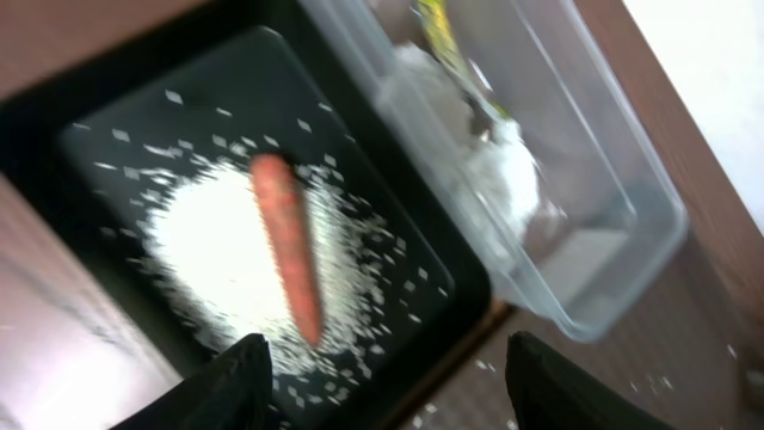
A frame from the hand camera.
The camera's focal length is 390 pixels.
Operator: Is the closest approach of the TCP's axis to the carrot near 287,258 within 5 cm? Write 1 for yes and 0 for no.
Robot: 0
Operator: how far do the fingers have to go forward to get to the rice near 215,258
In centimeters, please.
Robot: 14.6
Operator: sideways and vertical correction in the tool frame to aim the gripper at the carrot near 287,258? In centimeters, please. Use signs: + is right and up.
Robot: (-6.3, -6.3)
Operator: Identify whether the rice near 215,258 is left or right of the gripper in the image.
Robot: left
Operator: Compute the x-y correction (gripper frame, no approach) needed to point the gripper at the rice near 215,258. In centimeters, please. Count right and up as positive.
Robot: (-11.1, -6.6)
